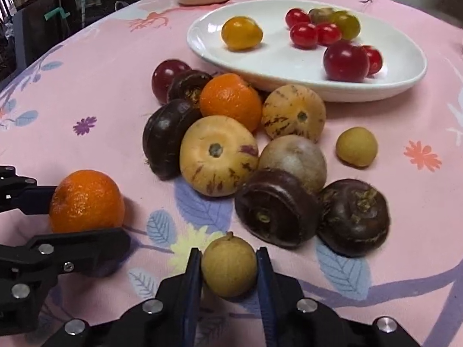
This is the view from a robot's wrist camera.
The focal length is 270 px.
[request] Sweeping across the image from its left edge, which of the red fruit at (345, 60) or the small tan fruit at (228, 264) would the gripper draw level with first?
1) the red fruit
2) the small tan fruit
[reply] 2
[request] If the robot grabbed at the view's centre and missed the red fruit at (345, 60), on which side of the red fruit at (345, 60) did that attempt land, left or right?
1) right
2) left
[reply] 2
[request] If a loop walks image rows from top to bottom, which of the red fruit at (345, 60) or the small tan fruit at (228, 264) does it hit last?
1) the red fruit
2) the small tan fruit
[reply] 2
[request] Would the red fruit at (345, 60) lead if the red fruit at (345, 60) and the small tan fruit at (228, 264) got reeled in toward the camera together?
1) yes
2) no
[reply] 2
